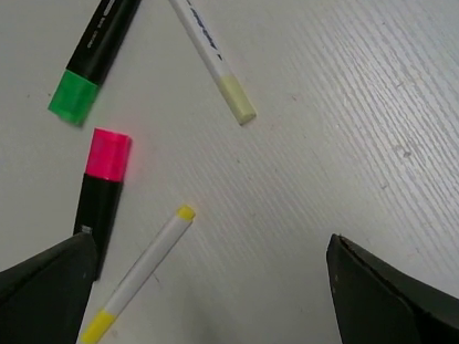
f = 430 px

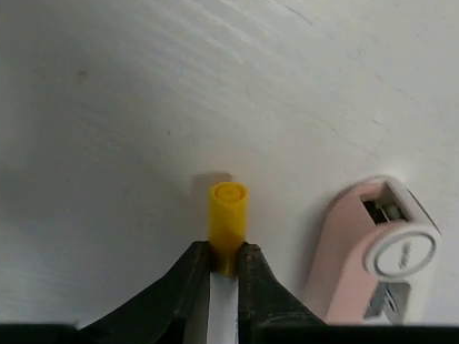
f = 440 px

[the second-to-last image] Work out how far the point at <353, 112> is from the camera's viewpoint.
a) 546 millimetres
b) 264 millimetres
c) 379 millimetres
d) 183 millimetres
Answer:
b) 264 millimetres
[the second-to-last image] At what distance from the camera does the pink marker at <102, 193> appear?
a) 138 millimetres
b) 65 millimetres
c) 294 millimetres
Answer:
c) 294 millimetres
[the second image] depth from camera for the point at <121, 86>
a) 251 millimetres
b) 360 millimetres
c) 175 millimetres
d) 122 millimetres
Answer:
d) 122 millimetres
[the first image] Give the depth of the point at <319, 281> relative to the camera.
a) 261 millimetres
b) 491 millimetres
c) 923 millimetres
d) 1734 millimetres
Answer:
a) 261 millimetres
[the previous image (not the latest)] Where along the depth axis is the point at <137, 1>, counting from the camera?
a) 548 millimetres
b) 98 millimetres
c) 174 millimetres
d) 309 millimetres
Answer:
d) 309 millimetres
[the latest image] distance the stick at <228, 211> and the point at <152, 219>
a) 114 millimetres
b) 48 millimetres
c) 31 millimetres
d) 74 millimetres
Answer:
c) 31 millimetres
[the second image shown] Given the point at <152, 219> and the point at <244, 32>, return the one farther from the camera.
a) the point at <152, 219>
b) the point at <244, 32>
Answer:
a) the point at <152, 219>
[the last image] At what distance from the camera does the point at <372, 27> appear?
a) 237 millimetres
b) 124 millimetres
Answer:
b) 124 millimetres
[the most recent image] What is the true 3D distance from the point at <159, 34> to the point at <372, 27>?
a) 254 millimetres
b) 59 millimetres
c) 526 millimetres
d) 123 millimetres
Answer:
b) 59 millimetres
